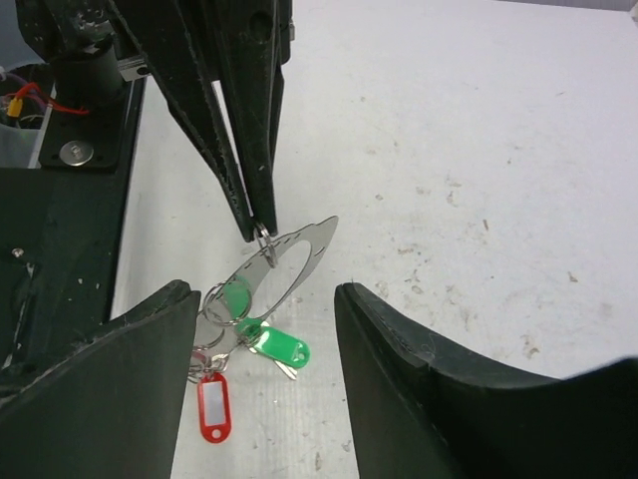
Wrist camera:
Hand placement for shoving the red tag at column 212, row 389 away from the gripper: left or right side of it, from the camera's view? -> right
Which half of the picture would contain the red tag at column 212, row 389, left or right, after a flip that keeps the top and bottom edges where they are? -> right
